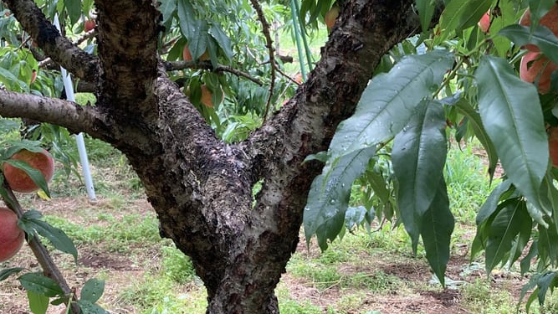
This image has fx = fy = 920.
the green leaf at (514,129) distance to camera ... 67 cm
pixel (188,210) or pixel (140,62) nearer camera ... pixel (140,62)
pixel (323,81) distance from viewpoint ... 112 cm
